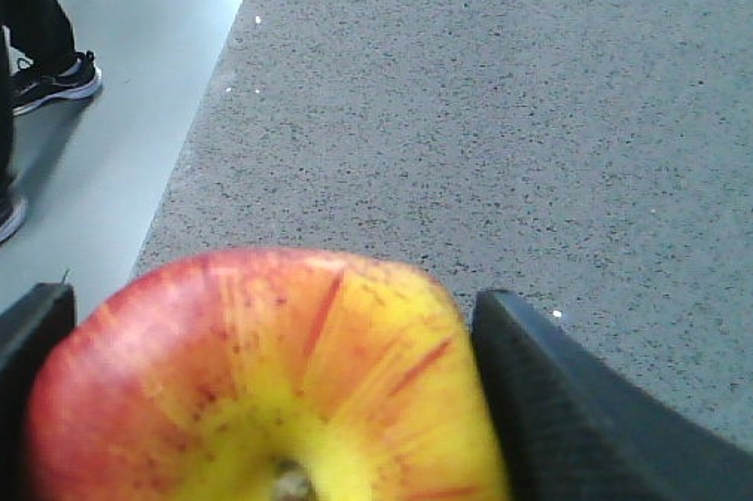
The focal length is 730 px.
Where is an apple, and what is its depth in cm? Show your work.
Pixel: (252, 391)
Opposite edges: (31, 392), (481, 392)
Apparent size = 481 - 31 = 450 px
Actual size ~ 5.8 cm
Depth = focal length * actual size / apparent size = 730 * 5.8 / 450 = 9.4 cm
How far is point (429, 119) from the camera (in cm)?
55.9
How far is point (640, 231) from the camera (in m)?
0.491
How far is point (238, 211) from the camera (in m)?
0.501
